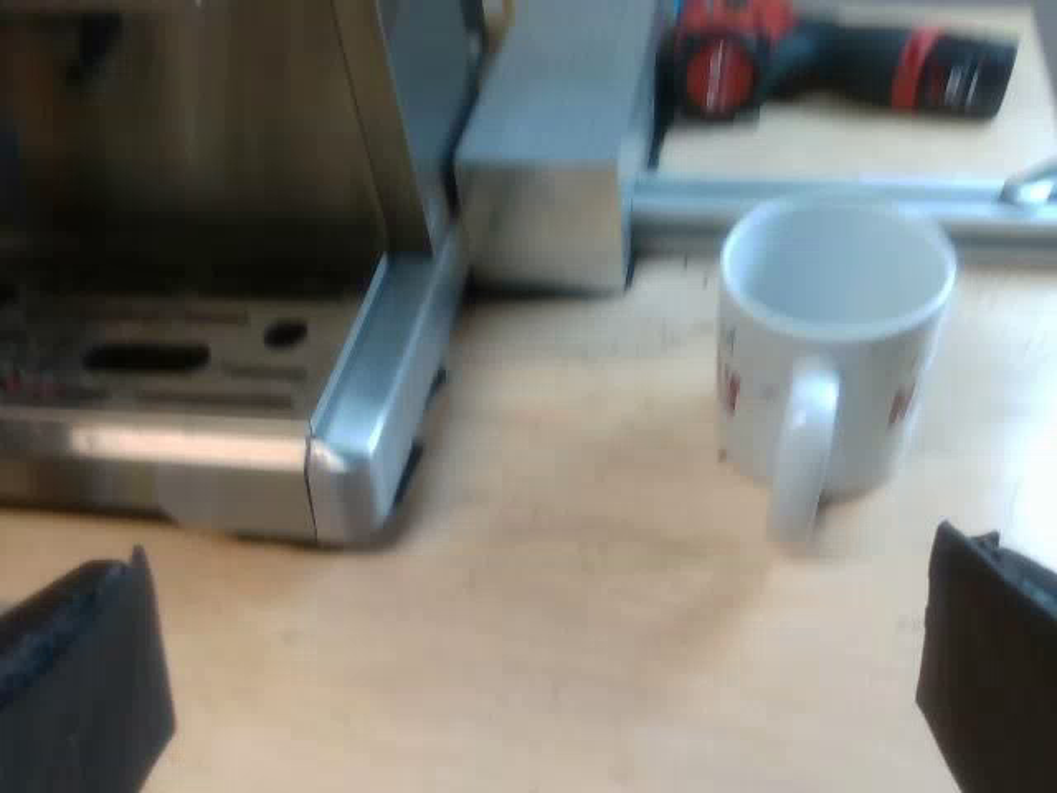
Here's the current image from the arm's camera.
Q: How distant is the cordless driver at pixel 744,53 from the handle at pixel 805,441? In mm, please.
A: Approximately 317mm.
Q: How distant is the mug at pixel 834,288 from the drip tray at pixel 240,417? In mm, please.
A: Approximately 246mm.
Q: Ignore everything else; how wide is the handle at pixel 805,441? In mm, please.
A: 17mm wide.
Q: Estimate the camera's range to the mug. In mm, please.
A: Depth: 420mm.
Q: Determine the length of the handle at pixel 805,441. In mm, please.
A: 68mm end to end.
